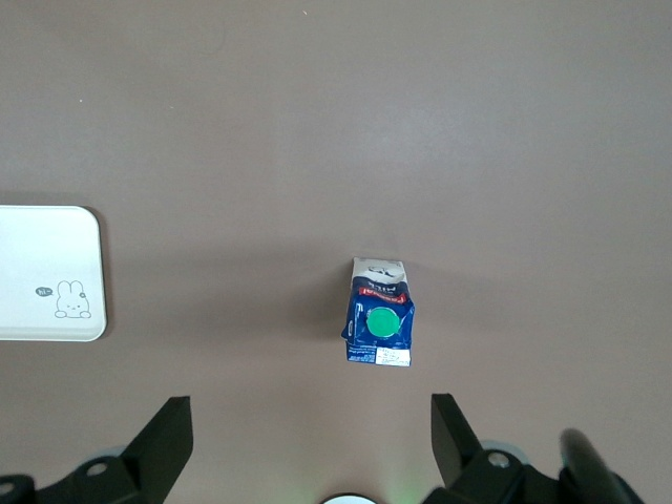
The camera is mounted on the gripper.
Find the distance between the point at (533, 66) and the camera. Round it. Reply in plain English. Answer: Somewhere near 57 cm.
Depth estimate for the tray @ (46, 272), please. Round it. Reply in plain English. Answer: Approximately 65 cm.
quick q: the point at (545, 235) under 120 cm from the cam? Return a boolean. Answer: true
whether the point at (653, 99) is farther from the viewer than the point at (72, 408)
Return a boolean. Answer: false
